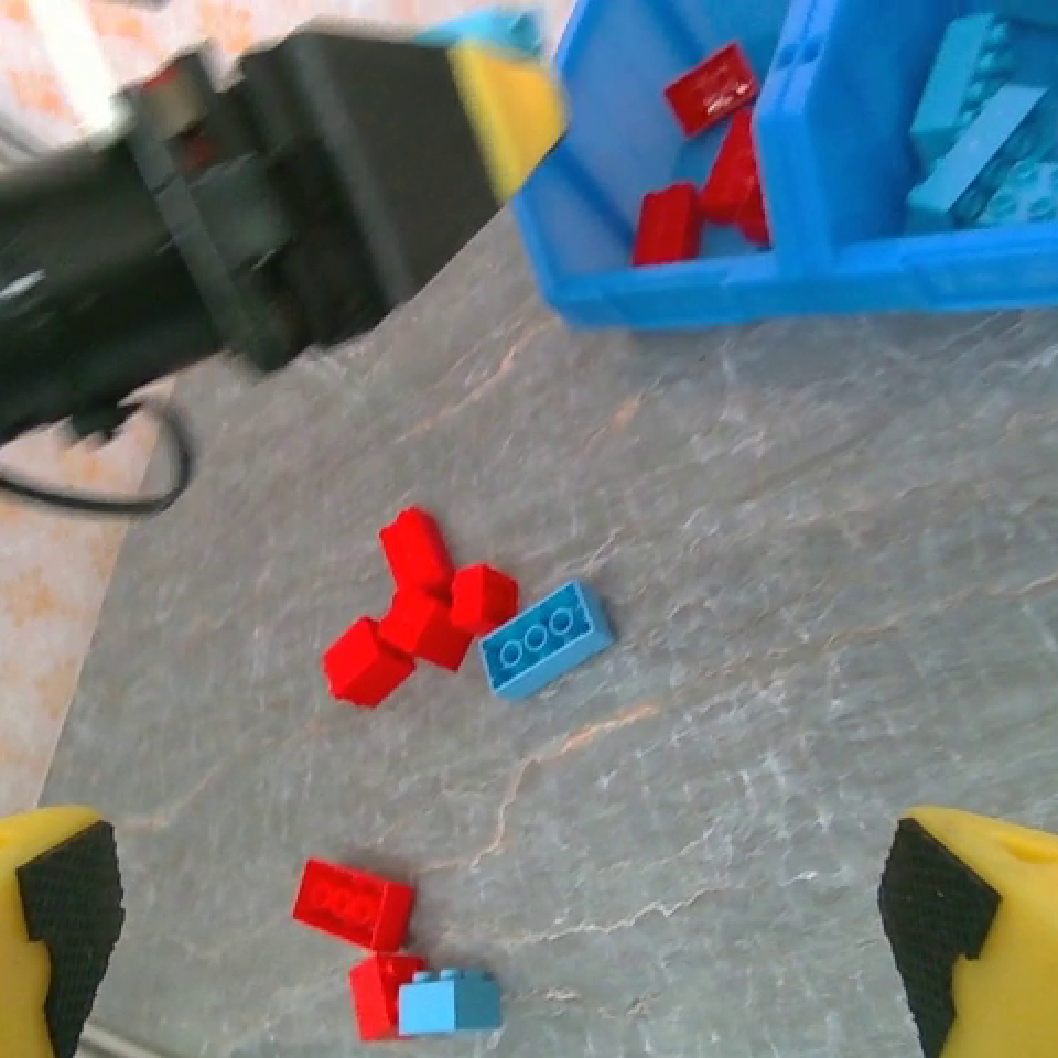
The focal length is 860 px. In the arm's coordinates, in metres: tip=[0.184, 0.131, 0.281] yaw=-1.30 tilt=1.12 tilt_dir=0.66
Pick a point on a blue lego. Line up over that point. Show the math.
Blue lego: pixel (450, 1001)
Spot straight below the gripper: (1017, 961)
Gap right in the picture ≈ -0.214 m
Gap up in the picture ≈ -0.008 m
Picture right, in the arm's axes = (cos(yaw), sin(yaw)) = (cos(-1.30), sin(-1.30)) = (0.267, -0.964)
Picture up, in the arm's axes = (-sin(yaw), cos(yaw)) = (0.964, 0.267)
Move = gap right × picture right + gap up × picture up = -0.214 × (0.267, -0.964) + (-0.008) × (0.964, 0.267) = (-0.065, 0.204) m
New position = tip + move = (0.184, 0.131) + (-0.065, 0.204) = (0.119, 0.335) m
Length of the move = √((-0.065)² + 0.204²) = 0.214 m
Lined up before the move (within 0.02 m)? 0.214 ≥ 0.02, so no
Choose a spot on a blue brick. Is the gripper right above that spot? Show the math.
Blue brick: pixel (558, 633)
Spot straight below the gripper: (1017, 961)
Gap right in the picture ≈ -0.157 m
Gap up in the picture ≈ 0.148 m
Picture right, in the arm's axes = (cos(yaw), sin(yaw)) = (cos(-1.30), sin(-1.30)) = (0.267, -0.964)
Picture up, in the arm's axes = (-sin(yaw), cos(yaw)) = (0.964, 0.267)
Move = gap right × picture right + gap up × picture up = -0.157 × (0.267, -0.964) + 0.148 × (0.964, 0.267) = (0.101, 0.191) m
New position = tip + move = (0.184, 0.131) + (0.101, 0.191) = (0.285, 0.322) m
Length of the move = √(0.101² + 0.191²) = 0.216 m
Lined up (within 0.02 m)? 0.216 ≥ 0.02, so no
